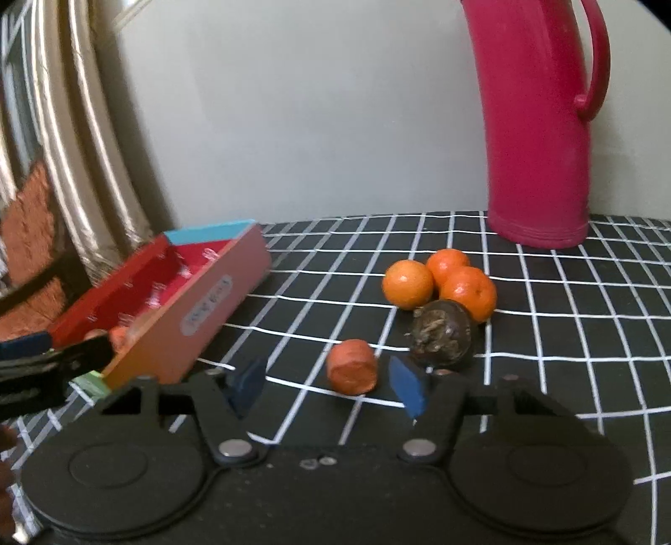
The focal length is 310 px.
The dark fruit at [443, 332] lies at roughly 7.0 inches from the camera.
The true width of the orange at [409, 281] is 1.6 inches.
